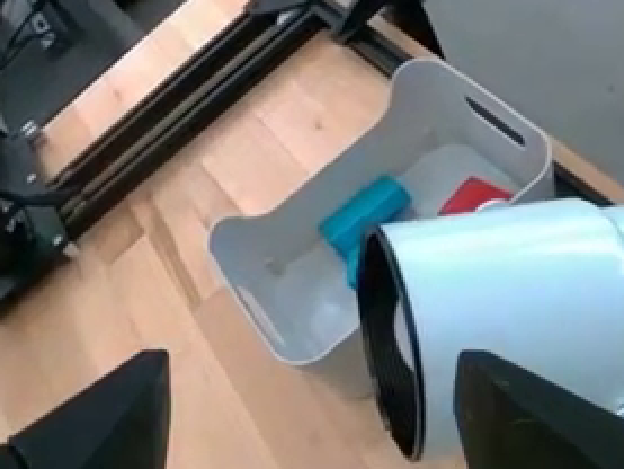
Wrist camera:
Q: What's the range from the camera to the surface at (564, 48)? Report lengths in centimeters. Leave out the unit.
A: 166.2
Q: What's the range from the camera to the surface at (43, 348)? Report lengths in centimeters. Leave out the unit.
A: 62.2
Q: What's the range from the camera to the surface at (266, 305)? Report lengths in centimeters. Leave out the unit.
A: 50.0
